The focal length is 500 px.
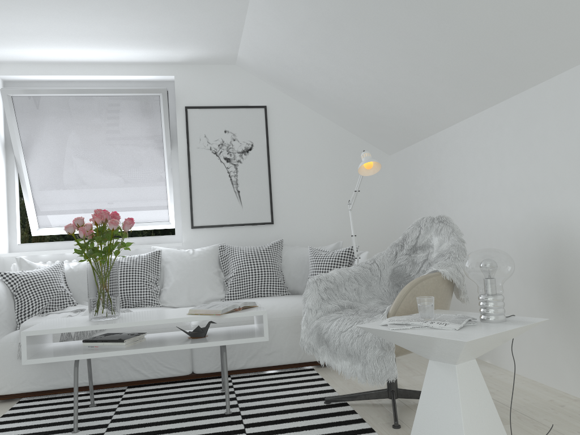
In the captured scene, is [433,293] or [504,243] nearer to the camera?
[433,293]

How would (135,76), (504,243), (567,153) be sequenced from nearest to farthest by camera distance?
(567,153)
(504,243)
(135,76)

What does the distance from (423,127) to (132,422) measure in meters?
2.81

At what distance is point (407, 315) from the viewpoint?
210 centimetres

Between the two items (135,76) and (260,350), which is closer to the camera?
(260,350)

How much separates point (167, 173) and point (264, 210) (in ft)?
3.13

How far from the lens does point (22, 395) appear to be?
10.1ft

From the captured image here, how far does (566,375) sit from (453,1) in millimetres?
1967

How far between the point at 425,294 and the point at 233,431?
43.0 inches

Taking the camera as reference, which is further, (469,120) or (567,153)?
(469,120)

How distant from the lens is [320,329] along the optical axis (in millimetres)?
2529

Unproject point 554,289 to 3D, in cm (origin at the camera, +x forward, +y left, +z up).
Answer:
(264, -139, -38)

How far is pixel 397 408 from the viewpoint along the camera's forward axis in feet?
8.26

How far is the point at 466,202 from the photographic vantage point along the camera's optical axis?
3.45 meters

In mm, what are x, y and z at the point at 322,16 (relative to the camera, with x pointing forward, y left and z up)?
(3098, -197, 1238)

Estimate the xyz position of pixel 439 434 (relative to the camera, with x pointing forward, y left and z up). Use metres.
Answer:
(1.84, -0.55, -0.79)

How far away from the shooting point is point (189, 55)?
4221mm

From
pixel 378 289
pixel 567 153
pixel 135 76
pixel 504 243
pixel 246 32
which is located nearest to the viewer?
pixel 567 153

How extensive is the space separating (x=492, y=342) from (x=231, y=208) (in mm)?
2959

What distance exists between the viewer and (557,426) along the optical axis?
85.2 inches

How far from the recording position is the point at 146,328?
322 centimetres

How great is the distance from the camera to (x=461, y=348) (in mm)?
1658

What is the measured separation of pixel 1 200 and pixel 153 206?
1.24 meters
